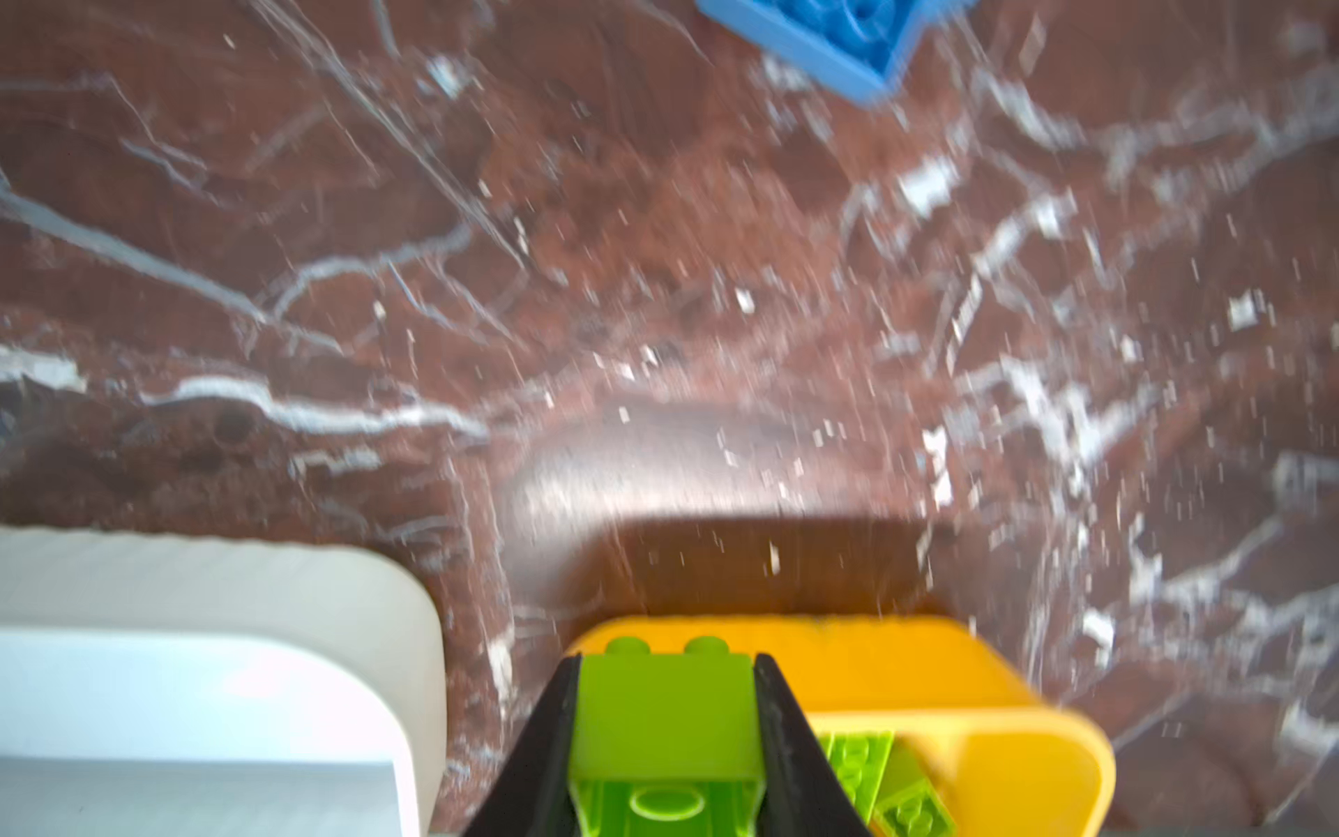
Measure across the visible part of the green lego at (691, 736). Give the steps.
Actual span ≈ 3.0 cm
Opposite edges: (572, 736), (760, 736)
Span in the image = 760 - 572 = 188 px
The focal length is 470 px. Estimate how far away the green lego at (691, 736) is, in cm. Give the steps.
Distance from the camera = focal length · actual span / span in the image = 470 · 3.0 / 188 = 7.5 cm
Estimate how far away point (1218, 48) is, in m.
0.169
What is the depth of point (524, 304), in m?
0.178
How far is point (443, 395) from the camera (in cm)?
18.6
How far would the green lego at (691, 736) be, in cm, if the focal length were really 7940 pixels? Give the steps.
Distance from the camera = focal length · actual span / span in the image = 7940 · 3.0 / 188 = 126.7 cm
